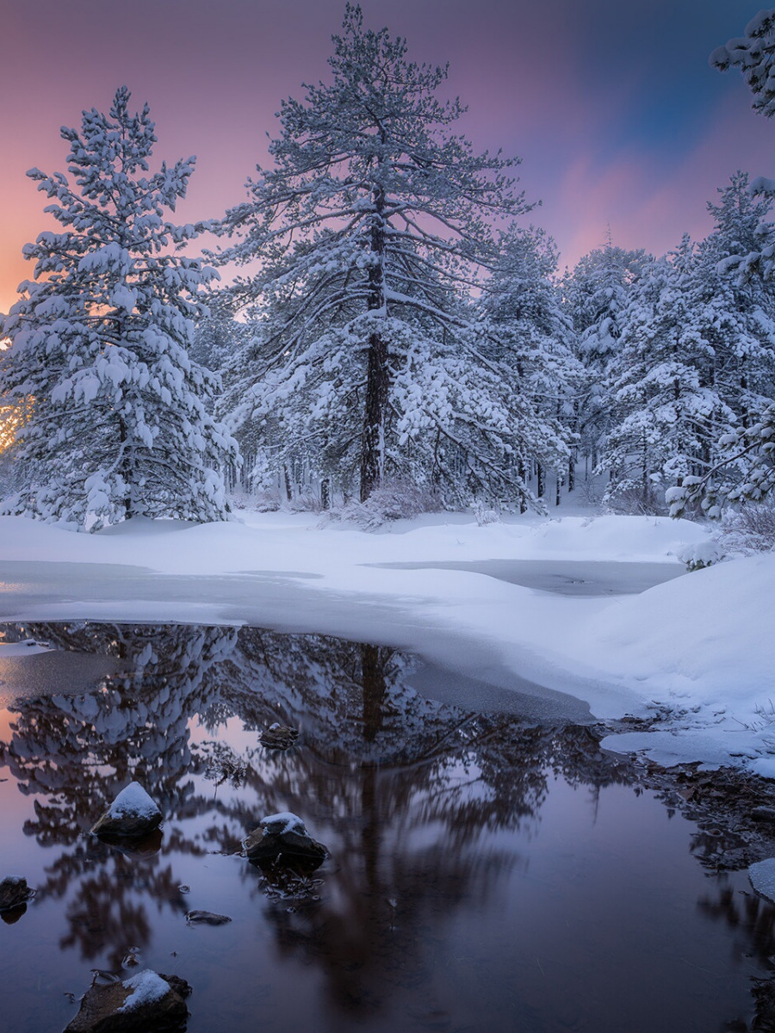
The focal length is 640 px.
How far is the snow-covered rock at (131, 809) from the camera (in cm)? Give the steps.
Endpoints: (138, 783), (97, 835)
Actual span: about 34.7 cm
Span in the image = sqrt((138 - 97)^2 + (835 - 783)^2) = 66 px
Depth = focal length * actual span / span in the image = 640 * 34.7 / 66 = 336.5 cm
